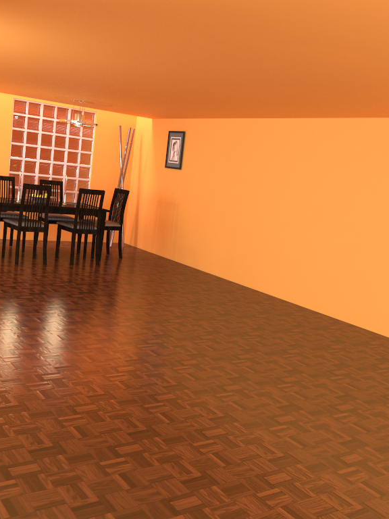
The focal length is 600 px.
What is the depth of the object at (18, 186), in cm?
625.6
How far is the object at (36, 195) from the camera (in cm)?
649.2
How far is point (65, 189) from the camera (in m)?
6.62
